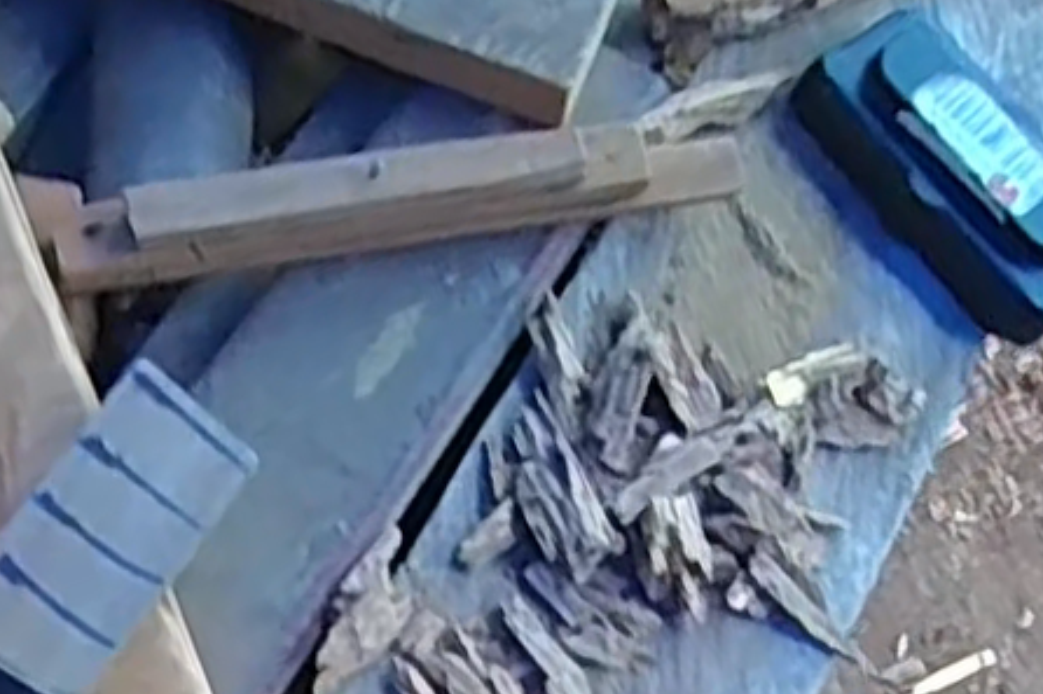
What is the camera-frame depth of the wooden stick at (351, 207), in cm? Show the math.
Edge pixels: (50, 248), (737, 148)
Real size across the view: about 19.3 cm
Size in the image = sqrt((737 - 50)^2 + (248 - 148)^2) = 694 px
Focal length: about 1410 px
Depth = focal length * real size / size in the image = 1410 * 19.3 / 694 = 39.2 cm
